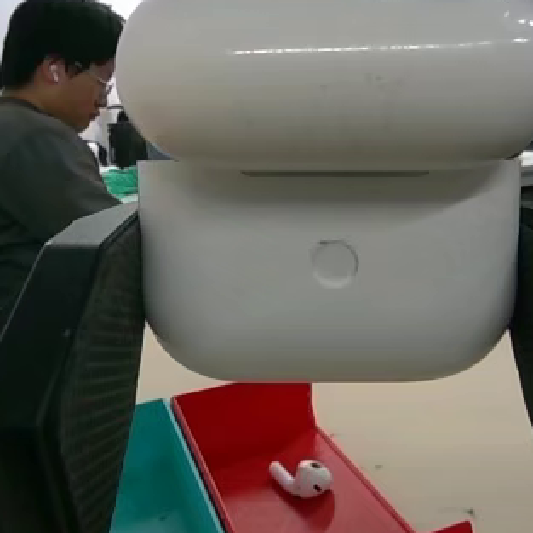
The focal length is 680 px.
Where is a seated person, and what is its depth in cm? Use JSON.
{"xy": [33, 183], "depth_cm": 93.2}
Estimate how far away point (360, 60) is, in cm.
7.4
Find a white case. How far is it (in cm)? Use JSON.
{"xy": [331, 183], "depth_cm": 8.6}
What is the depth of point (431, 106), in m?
0.075
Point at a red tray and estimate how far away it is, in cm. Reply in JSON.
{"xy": [297, 477], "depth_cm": 29.3}
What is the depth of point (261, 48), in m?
0.074
